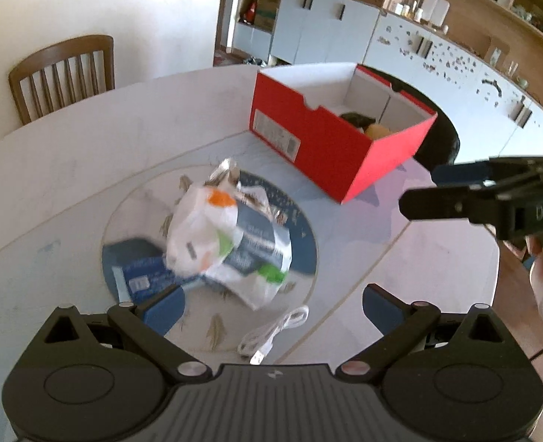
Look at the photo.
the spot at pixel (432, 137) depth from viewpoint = 27.9 inches
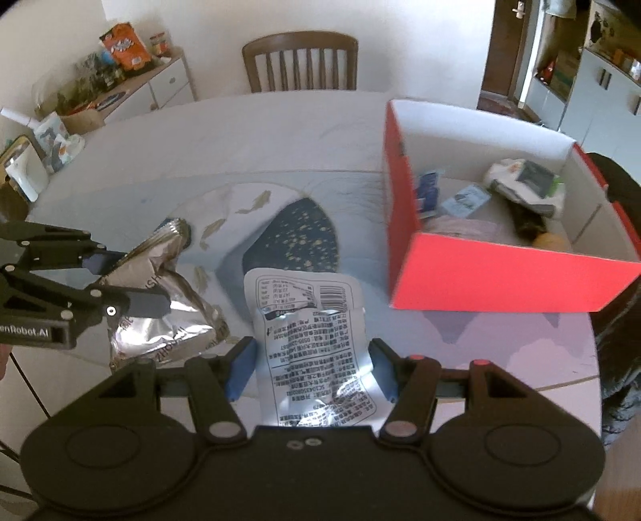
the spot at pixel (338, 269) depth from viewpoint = 11.8 inches
